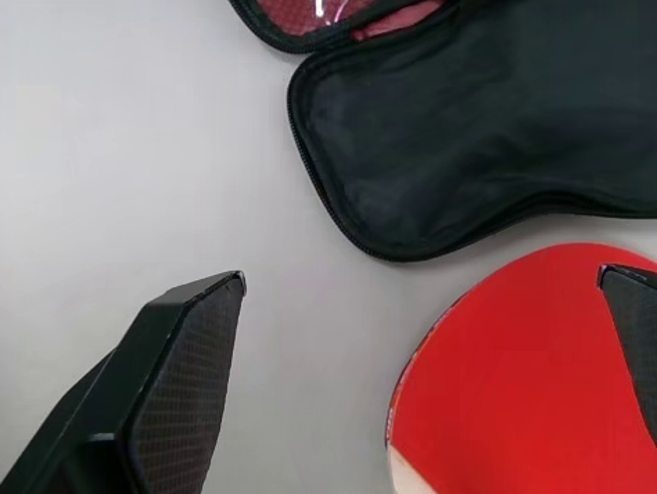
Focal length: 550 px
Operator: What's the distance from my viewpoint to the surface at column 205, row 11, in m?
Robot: About 0.251 m
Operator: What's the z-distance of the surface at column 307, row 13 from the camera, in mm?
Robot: About 251 mm
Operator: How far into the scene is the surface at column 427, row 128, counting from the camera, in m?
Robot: About 0.240 m
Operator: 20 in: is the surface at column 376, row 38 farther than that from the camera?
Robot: No
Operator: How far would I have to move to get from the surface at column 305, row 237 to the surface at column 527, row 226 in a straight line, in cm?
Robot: About 9.8 cm
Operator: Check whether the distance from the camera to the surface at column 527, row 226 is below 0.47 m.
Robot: Yes
